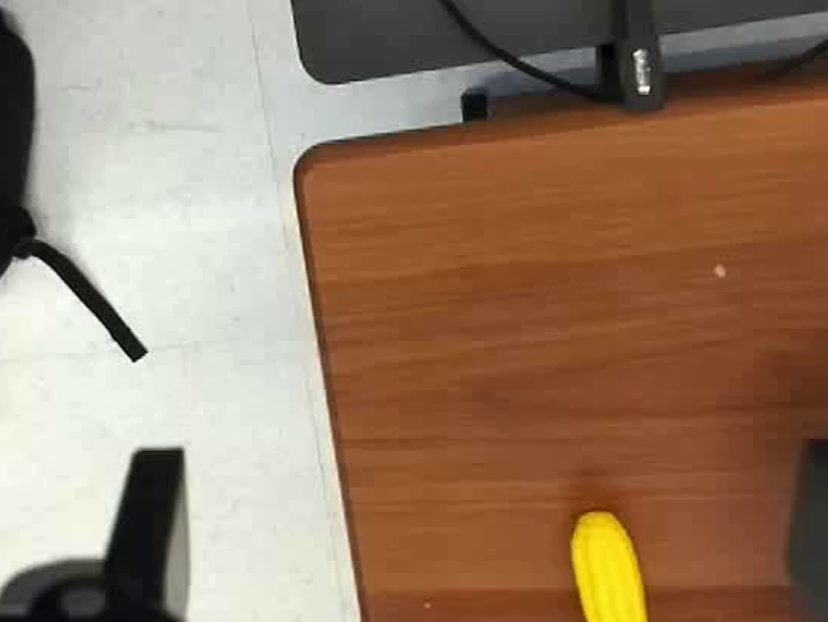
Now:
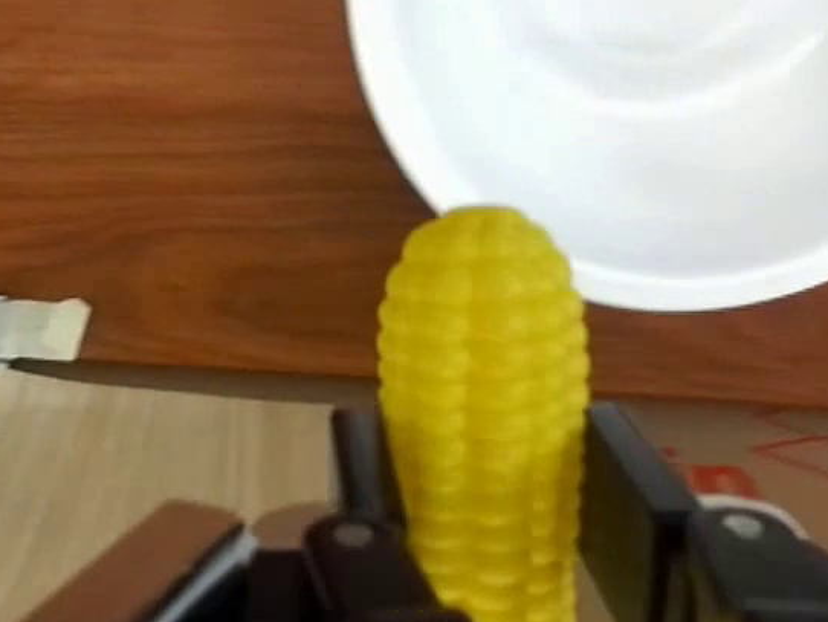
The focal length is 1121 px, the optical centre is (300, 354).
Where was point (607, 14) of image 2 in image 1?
out of view
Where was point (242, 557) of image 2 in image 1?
on the gripper
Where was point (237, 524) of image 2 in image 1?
moved
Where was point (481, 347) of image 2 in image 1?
out of view
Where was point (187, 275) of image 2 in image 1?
out of view
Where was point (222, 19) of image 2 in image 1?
[699, 536]
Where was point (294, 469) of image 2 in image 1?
out of view
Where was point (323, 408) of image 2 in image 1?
out of view
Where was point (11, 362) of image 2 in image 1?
out of view
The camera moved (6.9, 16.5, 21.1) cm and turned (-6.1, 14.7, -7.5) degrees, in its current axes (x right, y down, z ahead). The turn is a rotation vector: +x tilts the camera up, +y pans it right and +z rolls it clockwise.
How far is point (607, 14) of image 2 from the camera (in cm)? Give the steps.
Same point in image 1: out of view, so can't triangulate
Estimated depth ≈ 38.7 cm
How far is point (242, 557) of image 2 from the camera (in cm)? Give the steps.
Same point in image 1: it moves with the camera, so can't triangulate
Estimated depth ≈ 12.1 cm
